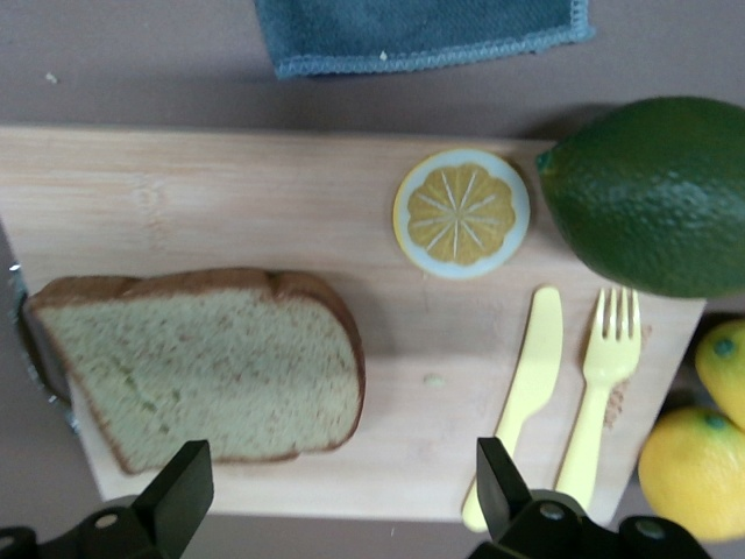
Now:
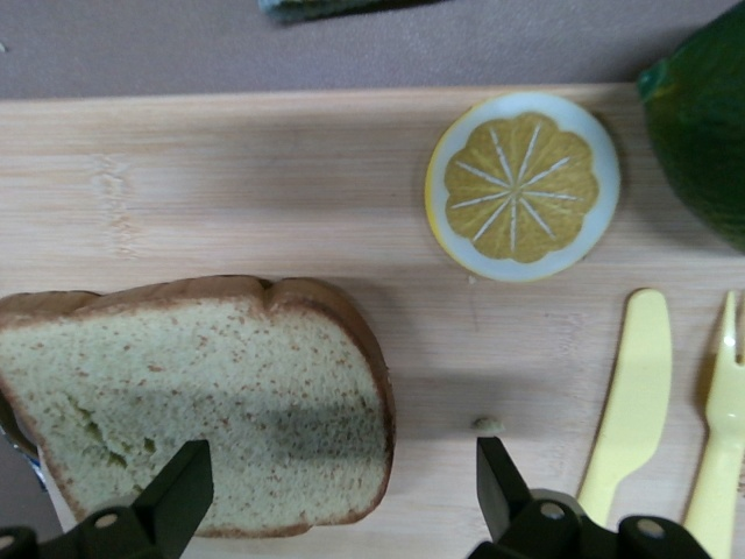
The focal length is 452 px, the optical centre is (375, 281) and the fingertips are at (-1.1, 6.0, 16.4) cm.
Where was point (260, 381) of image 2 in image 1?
[266, 348]
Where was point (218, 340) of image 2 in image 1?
[236, 318]
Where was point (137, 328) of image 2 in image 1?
[173, 309]
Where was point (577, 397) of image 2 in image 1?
[498, 361]
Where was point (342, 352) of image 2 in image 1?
[329, 327]
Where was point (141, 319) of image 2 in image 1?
[176, 302]
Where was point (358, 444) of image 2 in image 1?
[337, 394]
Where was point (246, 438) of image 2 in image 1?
[253, 389]
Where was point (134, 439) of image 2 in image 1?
[164, 391]
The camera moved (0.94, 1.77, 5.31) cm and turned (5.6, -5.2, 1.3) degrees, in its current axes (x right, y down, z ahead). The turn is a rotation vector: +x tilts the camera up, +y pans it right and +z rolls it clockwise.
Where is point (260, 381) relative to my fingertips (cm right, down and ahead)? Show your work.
Match in image 1: (266, 348)
Lens distortion: small
Corrected for the turn = (266, 348) rotated by (-5.6, 5.2, -1.3) degrees = (309, 394)
Shift in x = 309 - 260 = 49 px
Pixels from centre = 309 - 375 = -66 px
Depth = (focal length · move right - pixels from centre · move ahead) / shift = (452 · 0.94 - (-66) · 5.31) / 49 = (424.88 - (-350.46)) / 49 = 775.34 / 49 = 15.8 cm
Right of the camera = (x - centre x) · depth / focal length = (260 - 375) · 15.8 / 452 = -4.0 cm
Down from the camera = (y - centre y) · depth / focal length = (381 - 281) · 15.8 / 452 = 3.5 cm
From the fingertips = (right, down, depth) - fingertips = (-4.0, 3.5, 15.8) - (-1.1, 6.0, 16.4) = (-2.9, -2.5, -0.6) cm
If I closed now, would that point be between the fingertips? no
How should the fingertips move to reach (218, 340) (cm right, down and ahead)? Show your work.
Match in image 1: (236, 318)
Lens distortion: small
Corrected for the turn = (236, 318) rotated by (-5.6, 5.2, -1.3) degrees = (280, 364)
Shift in x = 280 - 218 = 62 px
Pixels from centre = 280 - 375 = -95 px
Depth = (focal length · move right - pixels from centre · move ahead) / shift = (452 · 0.94 - (-95) · 5.31) / 62 = (424.88 - (-504.45)) / 62 = 929.33 / 62 = 15.0 cm
Right of the camera = (x - centre x) · depth / focal length = (218 - 375) · 15.0 / 452 = -5.2 cm
Down from the camera = (y - centre y) · depth / focal length = (340 - 281) · 15.0 / 452 = 2.0 cm
From the fingertips = (right, down, depth) - fingertips = (-5.2, 2.0, 15.0) - (-1.1, 6.0, 16.4) = (-4.1, -4.0, -1.4) cm
If I closed now, would that point be between the fingertips? no
